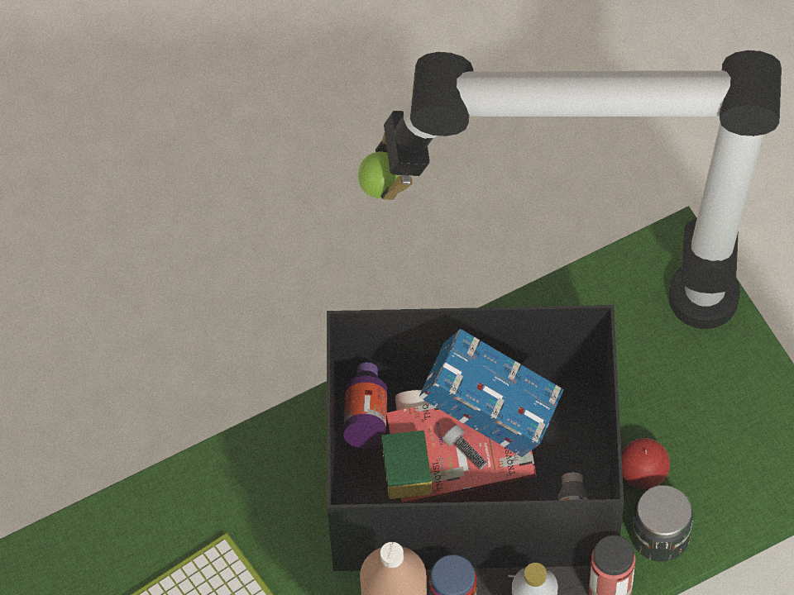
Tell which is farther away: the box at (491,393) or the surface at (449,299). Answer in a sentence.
Of the two, the box at (491,393) and the surface at (449,299), the farther is the surface at (449,299).
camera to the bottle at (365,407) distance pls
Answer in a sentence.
The bottle at (365,407) sits 445 centimeters from the camera.
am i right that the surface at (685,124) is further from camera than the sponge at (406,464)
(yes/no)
yes
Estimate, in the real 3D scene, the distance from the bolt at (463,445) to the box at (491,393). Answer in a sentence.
The real-world distance between the bolt at (463,445) and the box at (491,393) is approximately 10 centimeters.
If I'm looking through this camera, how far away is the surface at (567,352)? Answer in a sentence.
The distance from the camera to the surface at (567,352) is 454 centimeters.
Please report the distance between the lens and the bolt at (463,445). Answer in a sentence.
The range from the camera to the bolt at (463,445) is 442 centimeters.
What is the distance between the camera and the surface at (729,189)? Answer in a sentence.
From the look of it, the surface at (729,189) is 432 centimeters from the camera.
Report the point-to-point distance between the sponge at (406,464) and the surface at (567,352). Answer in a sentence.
A straight line from the sponge at (406,464) to the surface at (567,352) would be 32 centimeters long.
